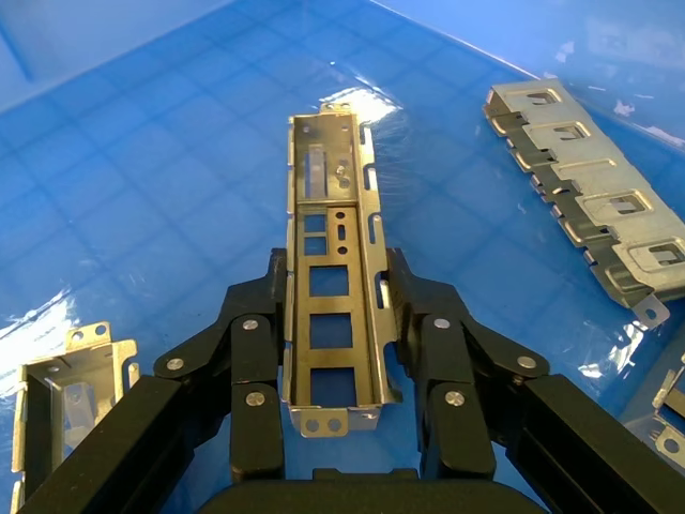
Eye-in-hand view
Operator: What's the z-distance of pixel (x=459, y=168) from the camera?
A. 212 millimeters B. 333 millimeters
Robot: A
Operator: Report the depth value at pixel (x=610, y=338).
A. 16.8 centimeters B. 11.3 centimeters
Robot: A
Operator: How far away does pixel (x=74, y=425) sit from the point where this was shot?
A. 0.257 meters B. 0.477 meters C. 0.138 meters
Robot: C
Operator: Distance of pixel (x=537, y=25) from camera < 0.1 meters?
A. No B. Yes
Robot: A
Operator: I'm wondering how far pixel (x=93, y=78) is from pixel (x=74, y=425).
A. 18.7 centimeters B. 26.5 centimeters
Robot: A
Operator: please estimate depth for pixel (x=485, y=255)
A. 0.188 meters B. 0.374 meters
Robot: A
